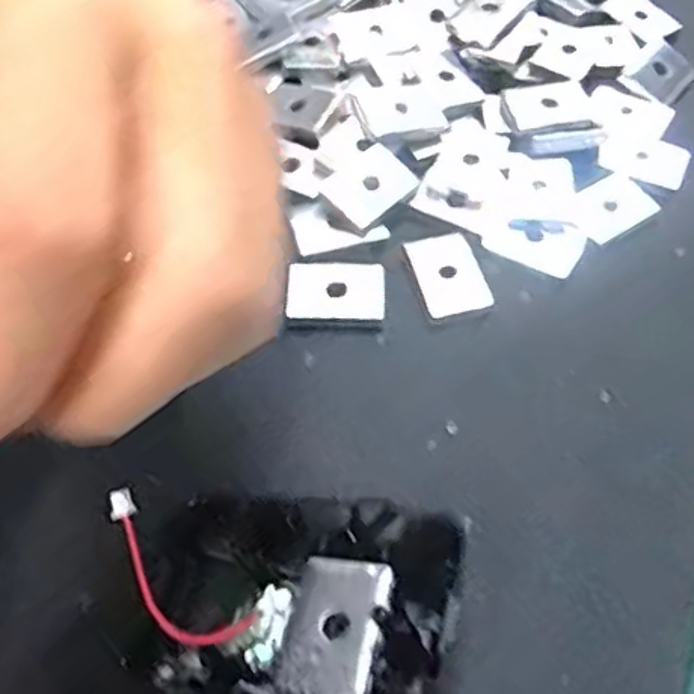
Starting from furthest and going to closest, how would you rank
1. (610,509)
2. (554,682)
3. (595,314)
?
(595,314) > (610,509) > (554,682)

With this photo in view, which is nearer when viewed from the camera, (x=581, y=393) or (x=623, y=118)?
(x=581, y=393)

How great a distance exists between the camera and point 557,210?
0.262 m

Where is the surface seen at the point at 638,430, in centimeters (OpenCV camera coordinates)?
(7.9, 2.3, 22.9)

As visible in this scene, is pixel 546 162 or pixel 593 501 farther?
pixel 546 162

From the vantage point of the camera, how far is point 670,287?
0.841 feet

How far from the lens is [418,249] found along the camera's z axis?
0.840 ft

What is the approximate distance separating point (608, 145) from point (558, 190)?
33 mm

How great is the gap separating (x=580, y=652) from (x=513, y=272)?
0.109 metres

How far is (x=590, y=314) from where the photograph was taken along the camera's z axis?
0.250 meters

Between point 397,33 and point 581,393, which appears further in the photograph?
point 397,33

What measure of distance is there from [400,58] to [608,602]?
0.637 feet

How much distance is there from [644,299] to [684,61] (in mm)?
110

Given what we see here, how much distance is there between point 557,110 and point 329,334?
0.115 m

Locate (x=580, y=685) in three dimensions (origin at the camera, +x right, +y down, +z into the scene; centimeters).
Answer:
(5.3, 7.6, 19.5)

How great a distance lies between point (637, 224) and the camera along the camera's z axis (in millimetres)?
268

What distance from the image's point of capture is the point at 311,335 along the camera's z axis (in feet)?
0.806

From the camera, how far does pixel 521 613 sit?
20.4 centimetres

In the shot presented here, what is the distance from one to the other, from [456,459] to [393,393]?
0.026 metres

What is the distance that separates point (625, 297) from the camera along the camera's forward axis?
0.830 ft

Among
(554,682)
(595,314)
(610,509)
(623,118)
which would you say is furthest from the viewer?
(623,118)

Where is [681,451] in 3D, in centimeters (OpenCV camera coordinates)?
(8.9, 2.8, 22.5)

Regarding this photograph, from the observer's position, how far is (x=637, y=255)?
26.2 centimetres
